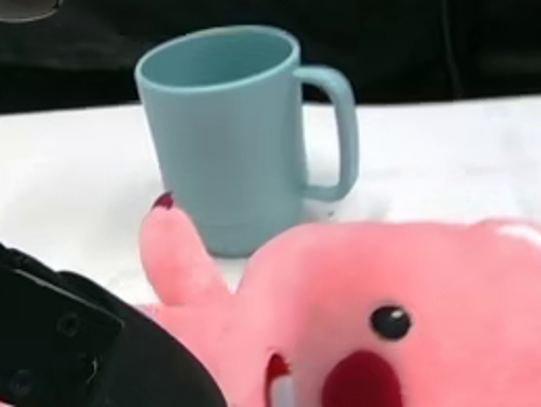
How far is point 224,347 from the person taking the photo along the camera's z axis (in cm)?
24.1

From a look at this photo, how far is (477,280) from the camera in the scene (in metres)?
0.233

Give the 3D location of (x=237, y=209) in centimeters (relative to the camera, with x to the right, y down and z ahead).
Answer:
(-1.7, 0.3, 40.4)

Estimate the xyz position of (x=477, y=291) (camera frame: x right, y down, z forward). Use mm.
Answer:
(53, 22, 231)

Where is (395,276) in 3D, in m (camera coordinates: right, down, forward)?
(0.032, 0.019, 0.232)

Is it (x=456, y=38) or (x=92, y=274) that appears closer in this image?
(x=92, y=274)

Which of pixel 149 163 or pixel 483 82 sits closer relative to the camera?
pixel 149 163

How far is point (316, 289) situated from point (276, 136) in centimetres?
17.0

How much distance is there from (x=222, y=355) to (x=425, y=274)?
0.196 feet

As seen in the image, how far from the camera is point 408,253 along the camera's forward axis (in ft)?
0.779

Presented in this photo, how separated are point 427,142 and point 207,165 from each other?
0.170 meters

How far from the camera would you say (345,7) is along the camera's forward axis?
2.836ft

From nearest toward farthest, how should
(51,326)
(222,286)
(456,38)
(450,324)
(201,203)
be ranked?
(51,326), (450,324), (222,286), (201,203), (456,38)

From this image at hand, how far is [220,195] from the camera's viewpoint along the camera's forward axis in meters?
0.401

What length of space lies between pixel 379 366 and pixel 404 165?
285mm

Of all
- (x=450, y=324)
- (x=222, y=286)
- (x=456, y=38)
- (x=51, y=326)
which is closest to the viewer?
(x=51, y=326)

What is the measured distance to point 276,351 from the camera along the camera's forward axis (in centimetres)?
22.8

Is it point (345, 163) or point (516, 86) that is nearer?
point (345, 163)

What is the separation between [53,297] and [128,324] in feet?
0.041

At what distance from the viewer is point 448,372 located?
21.7 centimetres

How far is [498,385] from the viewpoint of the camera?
216mm

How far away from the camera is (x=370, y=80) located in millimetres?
905

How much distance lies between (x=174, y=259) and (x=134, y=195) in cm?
20.7
